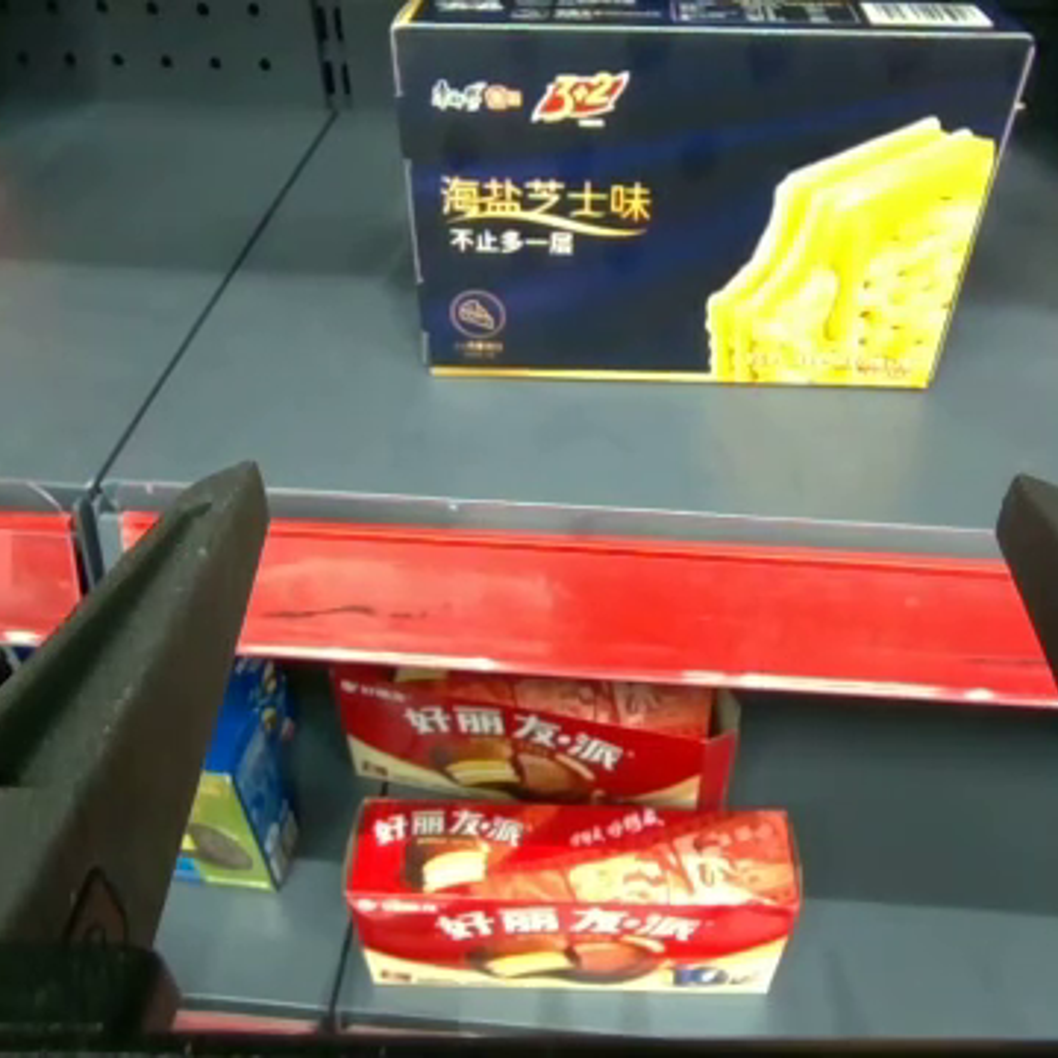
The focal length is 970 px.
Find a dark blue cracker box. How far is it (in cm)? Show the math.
Pixel: (709, 192)
Opposite edges: (409, 195), (988, 195)
Size in pixels = 988 - 409 = 579 px
True size ≈ 16.8 cm
Distance from the camera = focal length * true size / size in pixels = 970 * 16.8 / 579 = 28.1 cm
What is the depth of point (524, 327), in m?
0.305
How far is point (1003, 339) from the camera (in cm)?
34.0
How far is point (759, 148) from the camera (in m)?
0.269
